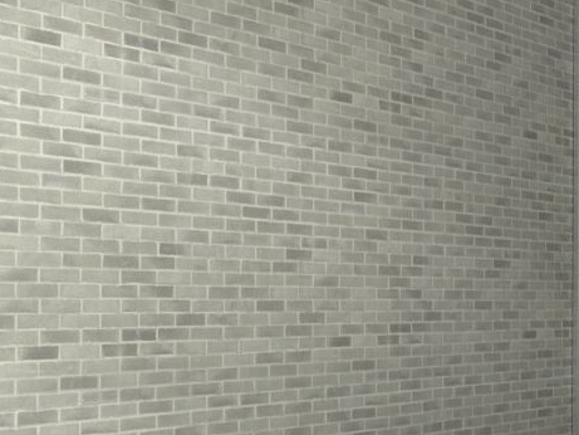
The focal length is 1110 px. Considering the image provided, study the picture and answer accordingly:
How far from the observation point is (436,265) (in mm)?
8727

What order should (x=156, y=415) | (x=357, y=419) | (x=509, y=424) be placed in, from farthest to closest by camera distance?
(x=509, y=424) → (x=357, y=419) → (x=156, y=415)

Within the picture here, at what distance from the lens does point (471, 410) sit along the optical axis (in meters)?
8.98

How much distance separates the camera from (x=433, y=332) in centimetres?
867

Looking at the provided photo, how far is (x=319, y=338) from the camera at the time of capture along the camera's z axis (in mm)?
7767

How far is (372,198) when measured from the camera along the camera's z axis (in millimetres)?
8226

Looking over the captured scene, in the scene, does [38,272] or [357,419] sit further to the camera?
[357,419]

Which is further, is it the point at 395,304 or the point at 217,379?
the point at 395,304

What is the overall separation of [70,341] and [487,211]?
415cm

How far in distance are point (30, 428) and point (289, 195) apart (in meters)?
2.43

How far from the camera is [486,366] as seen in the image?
30.0 ft

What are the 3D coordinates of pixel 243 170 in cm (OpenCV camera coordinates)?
(-30, -30, 734)

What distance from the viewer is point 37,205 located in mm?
6253

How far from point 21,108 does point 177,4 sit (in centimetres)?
132

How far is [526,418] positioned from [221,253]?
3753 millimetres

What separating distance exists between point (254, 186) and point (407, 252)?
1.63m

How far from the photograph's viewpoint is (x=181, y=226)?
22.8 ft

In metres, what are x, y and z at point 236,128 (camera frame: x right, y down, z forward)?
(-0.34, -0.57, 7.31)

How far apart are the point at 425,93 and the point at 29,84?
3495 millimetres

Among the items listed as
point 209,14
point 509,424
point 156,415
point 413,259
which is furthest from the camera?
point 509,424

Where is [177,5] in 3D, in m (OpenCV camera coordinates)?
(-0.68, -1.30, 7.02)

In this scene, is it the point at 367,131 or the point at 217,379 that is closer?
the point at 217,379

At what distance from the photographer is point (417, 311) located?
28.0 ft
